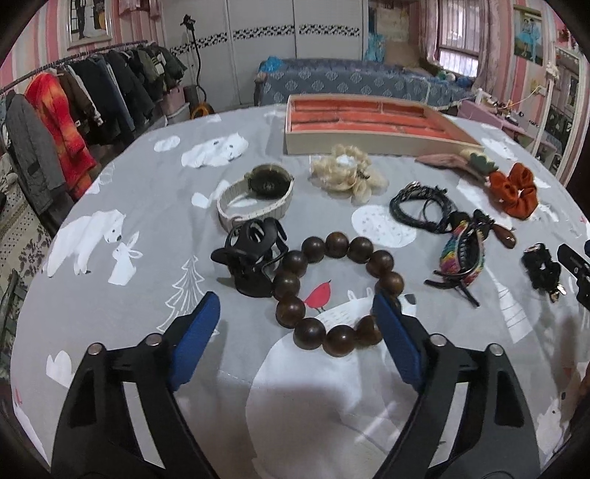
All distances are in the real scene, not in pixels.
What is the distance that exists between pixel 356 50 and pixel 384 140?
357.5 centimetres

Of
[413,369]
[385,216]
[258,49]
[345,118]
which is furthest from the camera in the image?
[258,49]

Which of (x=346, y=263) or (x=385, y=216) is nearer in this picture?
(x=346, y=263)

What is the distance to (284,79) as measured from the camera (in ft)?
4.15

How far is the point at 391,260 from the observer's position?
0.16 m

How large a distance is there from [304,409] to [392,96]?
186.5 cm

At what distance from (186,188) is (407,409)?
31.0cm

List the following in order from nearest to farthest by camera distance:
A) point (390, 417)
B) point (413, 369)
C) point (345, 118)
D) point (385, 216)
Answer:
1. point (413, 369)
2. point (390, 417)
3. point (385, 216)
4. point (345, 118)

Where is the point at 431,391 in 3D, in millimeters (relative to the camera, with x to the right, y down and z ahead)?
(39, 44, 44)

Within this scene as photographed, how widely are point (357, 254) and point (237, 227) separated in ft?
0.31

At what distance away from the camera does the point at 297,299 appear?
144mm

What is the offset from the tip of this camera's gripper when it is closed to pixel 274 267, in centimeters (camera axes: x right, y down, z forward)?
(-1.4, -1.1, 3.2)

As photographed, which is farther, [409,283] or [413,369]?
[409,283]

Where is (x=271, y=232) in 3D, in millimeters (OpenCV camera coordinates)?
(-16, -2, 153)

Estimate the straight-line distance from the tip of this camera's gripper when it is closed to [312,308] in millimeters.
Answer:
29

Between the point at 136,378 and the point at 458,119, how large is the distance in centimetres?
74.9

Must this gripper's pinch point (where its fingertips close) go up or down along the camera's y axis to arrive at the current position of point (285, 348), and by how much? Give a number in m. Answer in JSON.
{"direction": "down", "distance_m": 0.037}

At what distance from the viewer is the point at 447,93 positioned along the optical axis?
1317mm

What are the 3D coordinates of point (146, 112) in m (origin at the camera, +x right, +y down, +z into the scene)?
(-1.169, -0.966, 1.327)

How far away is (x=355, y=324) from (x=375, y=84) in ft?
5.68

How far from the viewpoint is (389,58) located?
2.51m

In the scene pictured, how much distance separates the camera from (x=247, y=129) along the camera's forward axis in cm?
37.9

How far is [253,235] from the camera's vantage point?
0.520 ft

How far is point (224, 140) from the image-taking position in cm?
35.1

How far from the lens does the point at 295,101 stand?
0.44 m

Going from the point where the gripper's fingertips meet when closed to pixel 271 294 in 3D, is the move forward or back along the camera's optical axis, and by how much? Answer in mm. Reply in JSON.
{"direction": "forward", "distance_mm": 27}

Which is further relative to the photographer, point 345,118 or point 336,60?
point 336,60
